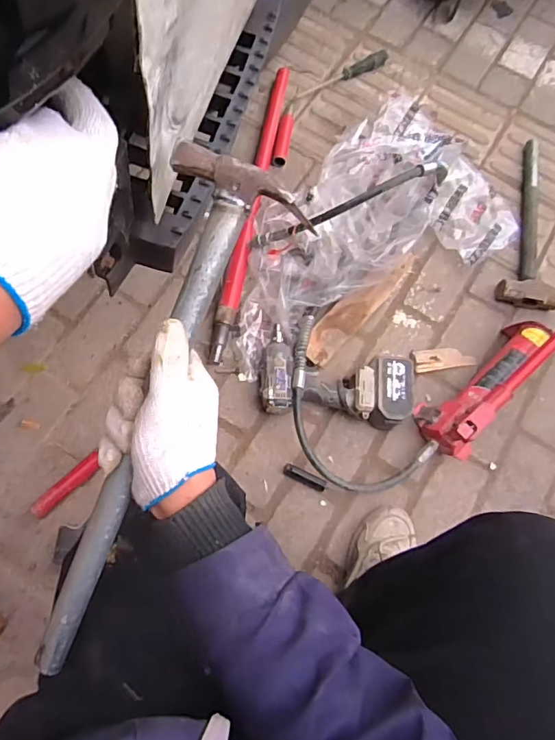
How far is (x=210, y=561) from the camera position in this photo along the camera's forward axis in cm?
36.3

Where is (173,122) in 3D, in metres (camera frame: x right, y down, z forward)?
(-0.088, -0.203, 0.400)

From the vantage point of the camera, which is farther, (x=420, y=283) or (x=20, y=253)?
(x=420, y=283)

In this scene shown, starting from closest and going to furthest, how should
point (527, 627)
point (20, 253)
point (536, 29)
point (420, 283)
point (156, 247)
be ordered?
1. point (20, 253)
2. point (527, 627)
3. point (156, 247)
4. point (420, 283)
5. point (536, 29)

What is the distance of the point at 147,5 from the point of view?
0.258 meters

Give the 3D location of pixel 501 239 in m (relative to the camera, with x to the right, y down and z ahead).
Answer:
(0.448, -0.265, 1.075)

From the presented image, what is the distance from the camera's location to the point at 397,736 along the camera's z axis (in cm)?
33.3

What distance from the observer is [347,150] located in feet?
3.245

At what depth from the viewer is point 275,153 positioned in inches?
41.70

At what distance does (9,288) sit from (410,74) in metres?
1.263

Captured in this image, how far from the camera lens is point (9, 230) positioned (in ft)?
0.730

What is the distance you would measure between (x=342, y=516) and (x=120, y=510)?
54.5cm

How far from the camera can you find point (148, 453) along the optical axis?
0.348 metres

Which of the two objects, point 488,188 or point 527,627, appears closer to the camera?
point 527,627

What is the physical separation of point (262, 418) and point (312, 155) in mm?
586

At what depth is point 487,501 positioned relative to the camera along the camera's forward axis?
0.926 metres

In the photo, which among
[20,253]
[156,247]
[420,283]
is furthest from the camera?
[420,283]

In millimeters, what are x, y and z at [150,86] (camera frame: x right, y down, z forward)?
(-81, -176, 301)

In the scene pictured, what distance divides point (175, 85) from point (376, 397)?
61.7cm

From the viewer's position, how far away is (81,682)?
1.432 feet

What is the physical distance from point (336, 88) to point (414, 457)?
85.5cm

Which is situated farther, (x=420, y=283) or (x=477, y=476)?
(x=420, y=283)

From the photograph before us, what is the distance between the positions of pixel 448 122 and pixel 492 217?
0.851 ft
